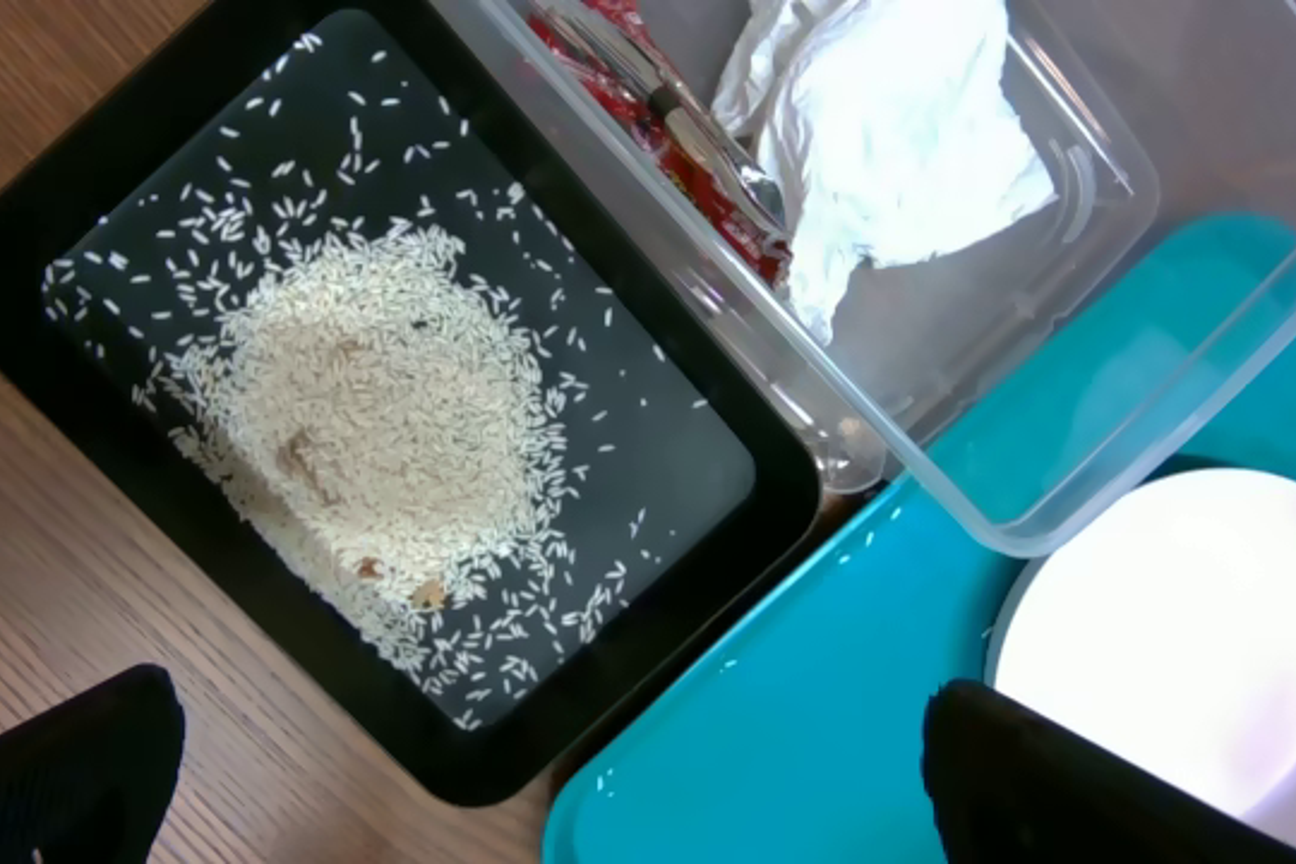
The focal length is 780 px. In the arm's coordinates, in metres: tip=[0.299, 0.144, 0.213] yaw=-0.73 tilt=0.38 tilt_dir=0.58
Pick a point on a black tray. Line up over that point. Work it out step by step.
Black tray: pixel (87, 176)
Spot straight below the gripper: (499, 472)
Error right in the image ≈ -0.144 m
Error up in the image ≈ 0.107 m
Image right, in the arm's axes = (cos(yaw), sin(yaw)) = (cos(-0.73), sin(-0.73)) = (0.745, -0.667)
Image up, in the arm's axes = (-sin(yaw), cos(yaw)) = (0.667, 0.745)
Move = error right · image right + error up · image up = -0.144 · (0.745, -0.667) + 0.107 · (0.667, 0.745) = (-0.036, 0.176) m
Goal = tip + move = (0.299, 0.144) + (-0.036, 0.176) = (0.263, 0.320) m
Length of the move = √((-0.036)² + 0.176²) = 0.180 m
Already lined up (within 0.02 m)? 0.180 ≥ 0.02, so no
